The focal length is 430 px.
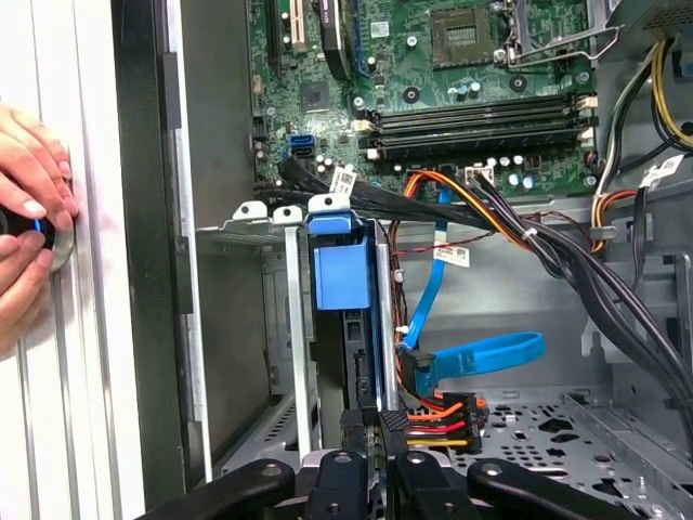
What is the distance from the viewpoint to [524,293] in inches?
12.60

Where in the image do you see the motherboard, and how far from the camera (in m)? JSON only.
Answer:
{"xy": [432, 88], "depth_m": 0.310}

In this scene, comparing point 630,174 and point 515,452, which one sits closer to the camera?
point 515,452

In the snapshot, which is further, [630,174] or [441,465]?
[630,174]

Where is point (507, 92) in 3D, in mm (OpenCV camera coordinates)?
(116, -122, 303)

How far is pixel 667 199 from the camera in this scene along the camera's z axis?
0.733 ft

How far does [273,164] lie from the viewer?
32.3cm

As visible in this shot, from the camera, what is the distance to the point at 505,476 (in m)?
0.10

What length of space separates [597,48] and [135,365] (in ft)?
1.10

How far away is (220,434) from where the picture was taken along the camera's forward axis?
0.22m

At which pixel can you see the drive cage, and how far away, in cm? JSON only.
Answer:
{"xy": [297, 325], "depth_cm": 18.3}

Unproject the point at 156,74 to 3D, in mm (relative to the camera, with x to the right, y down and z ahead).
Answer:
(-75, -76, 171)

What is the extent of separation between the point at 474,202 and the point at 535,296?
10.9 cm

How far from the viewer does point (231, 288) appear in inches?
10.60

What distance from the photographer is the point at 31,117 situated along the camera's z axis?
0.36 metres

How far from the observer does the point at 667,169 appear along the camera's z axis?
22.2cm

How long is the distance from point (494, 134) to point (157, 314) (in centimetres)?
24.2

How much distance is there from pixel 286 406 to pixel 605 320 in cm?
19.7

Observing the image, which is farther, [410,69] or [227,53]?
[410,69]
